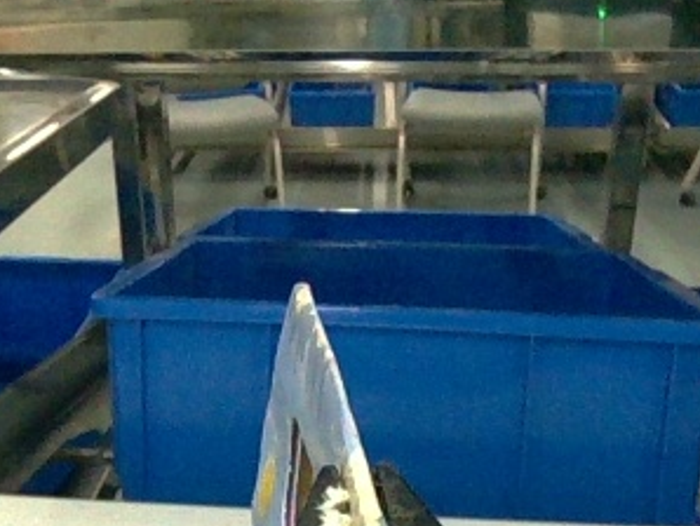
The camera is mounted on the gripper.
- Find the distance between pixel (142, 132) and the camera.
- Maybe 132.1 centimeters.
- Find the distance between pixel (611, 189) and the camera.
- Maybe 130.5 centimeters.
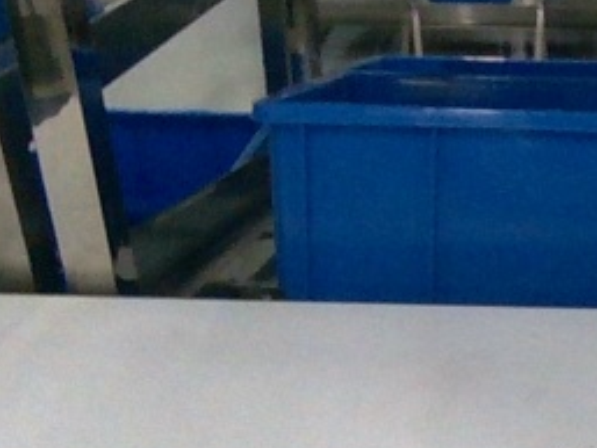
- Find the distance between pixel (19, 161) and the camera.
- Maybe 72.3 centimeters.
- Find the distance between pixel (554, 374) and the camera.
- Maybe 57.8 centimeters.
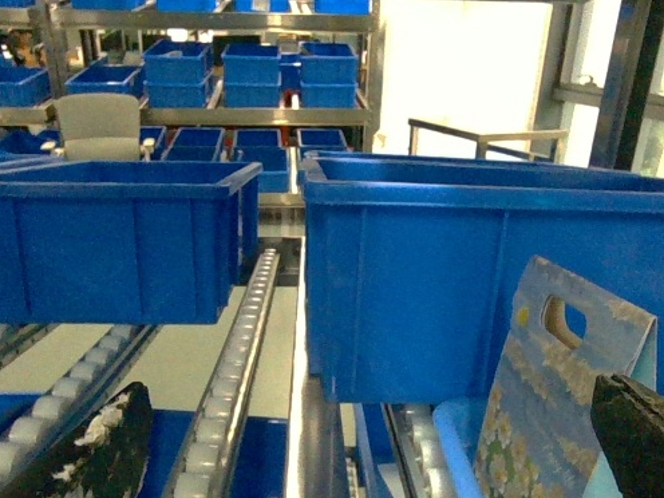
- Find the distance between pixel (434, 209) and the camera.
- Maybe 37.5 centimeters.
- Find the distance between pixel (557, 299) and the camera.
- Maybe 29.3 centimeters.
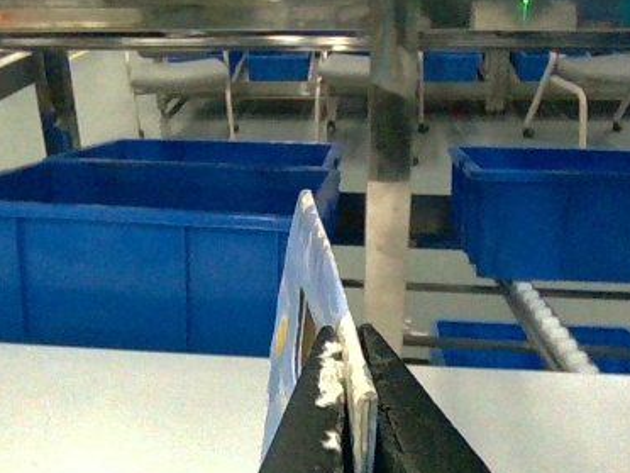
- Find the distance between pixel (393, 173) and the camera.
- Maybe 58.8 centimeters.
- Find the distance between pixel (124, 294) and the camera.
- Maybe 73.8 centimeters.
